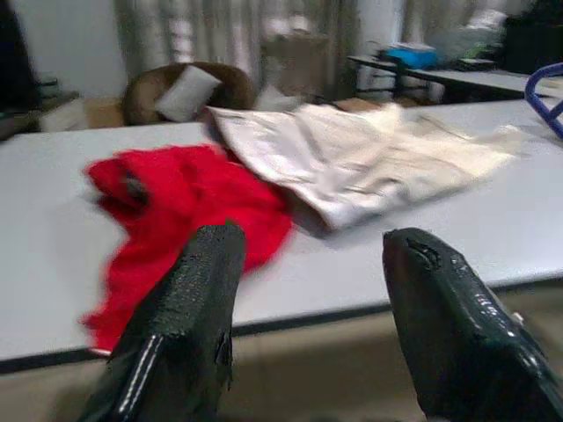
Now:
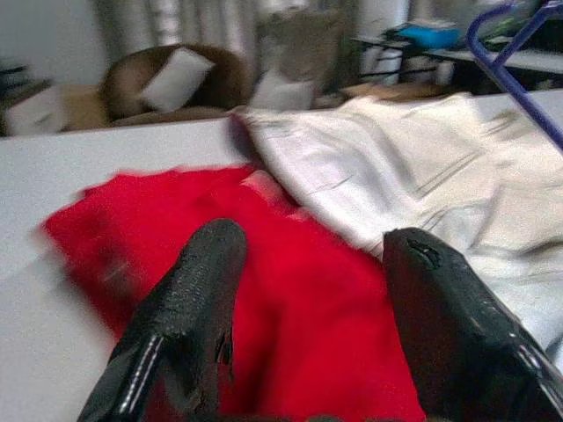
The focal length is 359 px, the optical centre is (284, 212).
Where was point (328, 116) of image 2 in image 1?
[272, 112]
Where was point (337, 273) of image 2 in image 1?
[242, 186]
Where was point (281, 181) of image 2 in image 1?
[231, 150]
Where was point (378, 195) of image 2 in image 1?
[293, 160]
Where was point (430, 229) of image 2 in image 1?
[315, 176]
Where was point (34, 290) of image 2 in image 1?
[79, 207]
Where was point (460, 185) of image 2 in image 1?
[352, 156]
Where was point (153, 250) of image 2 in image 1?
[145, 168]
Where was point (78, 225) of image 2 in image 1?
[107, 164]
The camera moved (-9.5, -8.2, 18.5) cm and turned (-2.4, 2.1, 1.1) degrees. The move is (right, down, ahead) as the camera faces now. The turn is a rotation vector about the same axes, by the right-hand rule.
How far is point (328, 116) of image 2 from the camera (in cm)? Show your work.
Same point in image 1: (272, 112)
Lens distortion: small
With the camera's turn undone = (272, 112) rotated by (2.4, -2.1, -1.1) degrees = (256, 96)
Disparity in x = 256 - 328 = -72 px
Pixels from centre = 256 - 284 = -28 px
Depth = (focal length * move right - pixels from centre * move ahead) / disparity = (359 * (-9.5) - (-28) * 18.5) / (-72) = (-3410.5 - (-518)) / (-72) = -2892.5 / (-72) = 40.2 cm
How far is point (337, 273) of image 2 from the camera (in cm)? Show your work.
Same point in image 1: (242, 186)
Lens distortion: small
With the camera's turn undone = (242, 186) rotated by (2.4, -2.1, -1.1) degrees = (228, 172)
Disparity in x = 228 - 337 = -109 px
Pixels from centre = 228 - 284 = -56 px
Depth = (focal length * move right - pixels from centre * move ahead) / disparity = (359 * (-9.5) - (-56) * 18.5) / (-109) = (-3410.5 - (-1036)) / (-109) = -2374.5 / (-109) = 21.8 cm
